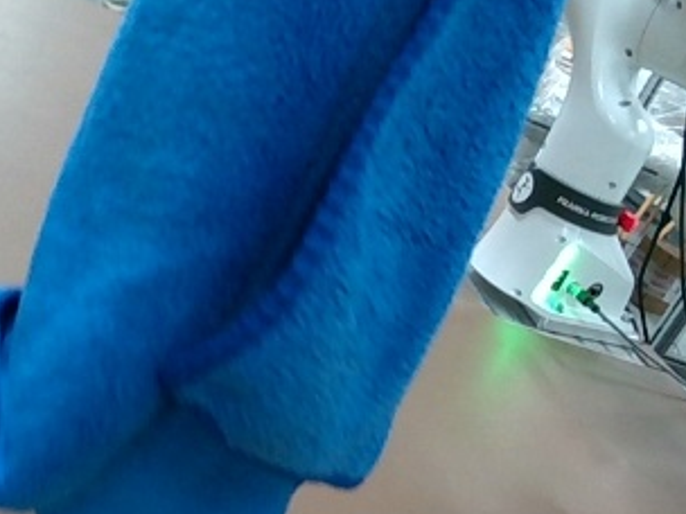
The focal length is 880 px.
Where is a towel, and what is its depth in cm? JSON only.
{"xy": [298, 131], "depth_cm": 15.7}
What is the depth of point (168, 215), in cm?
15.9
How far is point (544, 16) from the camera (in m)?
0.156
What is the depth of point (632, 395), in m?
0.938
